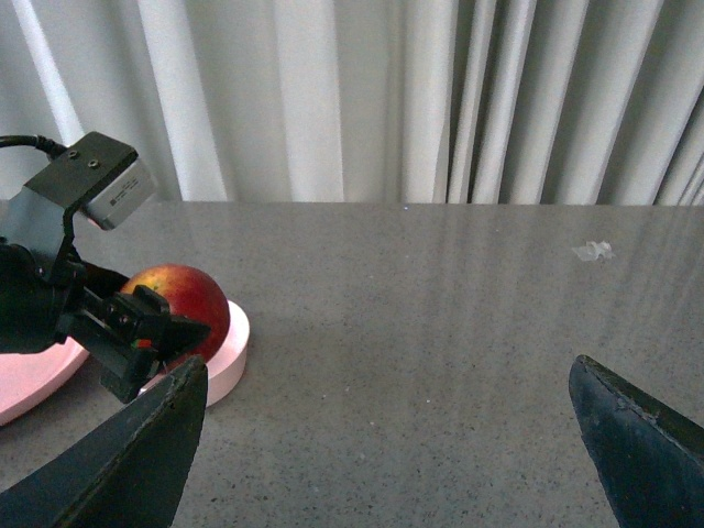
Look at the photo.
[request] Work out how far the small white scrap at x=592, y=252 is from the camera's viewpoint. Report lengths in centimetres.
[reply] Around 59.2 centimetres.
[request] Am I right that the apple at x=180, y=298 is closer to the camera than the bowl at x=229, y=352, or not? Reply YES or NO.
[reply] YES.
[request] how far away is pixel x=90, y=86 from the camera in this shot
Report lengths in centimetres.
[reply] Around 64.0 centimetres.
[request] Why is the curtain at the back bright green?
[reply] It isn't green; it's white or pale grey.
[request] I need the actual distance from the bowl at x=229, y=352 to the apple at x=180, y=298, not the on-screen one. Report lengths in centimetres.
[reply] Around 9.3 centimetres.
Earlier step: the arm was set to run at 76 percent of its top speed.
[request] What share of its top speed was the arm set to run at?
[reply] 76 percent
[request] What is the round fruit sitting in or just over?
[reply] A small pink bowl
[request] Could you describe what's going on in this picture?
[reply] A dark robotic gripper reaches in from the left and holds a red, apple-like fruit at a small pink bowl, with another pink dish beside it. The rest of the speckled grey tabletop is mostly bare, apart from a small whitish scrap on the right. A pale curtain hangs behind the table, and two dark finger-like parts poke in at the lower corners.
